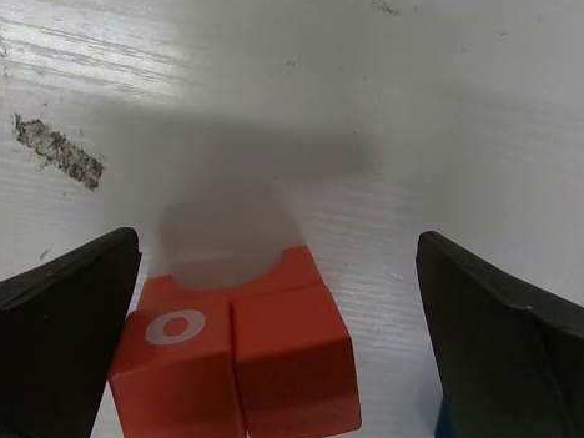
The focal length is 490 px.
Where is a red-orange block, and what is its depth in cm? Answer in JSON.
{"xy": [171, 376], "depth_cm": 11.9}
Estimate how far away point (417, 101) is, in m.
0.170
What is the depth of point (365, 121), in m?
0.169
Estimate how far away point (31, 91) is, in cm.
15.0
